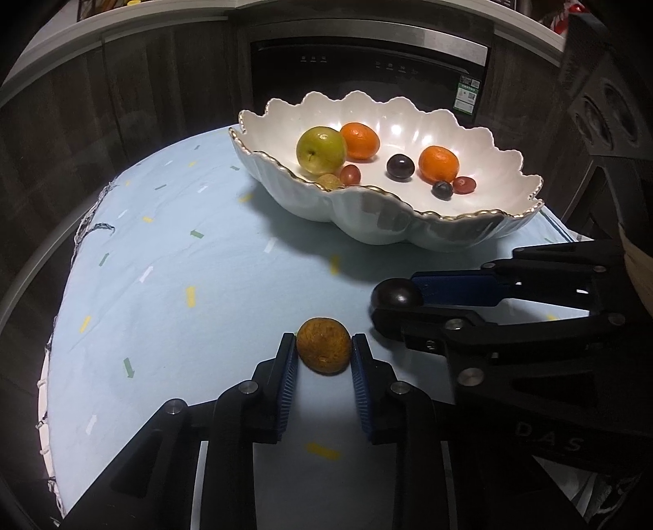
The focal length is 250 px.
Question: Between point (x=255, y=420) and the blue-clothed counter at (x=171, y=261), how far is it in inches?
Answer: 5.5 in

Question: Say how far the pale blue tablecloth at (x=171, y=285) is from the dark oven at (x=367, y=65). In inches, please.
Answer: 22.8 in

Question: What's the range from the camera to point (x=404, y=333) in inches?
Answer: 3.8 in

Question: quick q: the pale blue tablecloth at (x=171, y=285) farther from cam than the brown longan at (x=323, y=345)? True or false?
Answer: True

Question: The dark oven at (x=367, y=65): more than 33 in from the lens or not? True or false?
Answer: False

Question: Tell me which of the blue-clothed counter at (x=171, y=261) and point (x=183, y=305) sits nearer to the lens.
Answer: Point (x=183, y=305)

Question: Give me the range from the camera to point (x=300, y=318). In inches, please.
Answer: 5.4 in

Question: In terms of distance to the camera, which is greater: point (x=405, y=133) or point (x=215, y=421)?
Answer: Point (x=405, y=133)

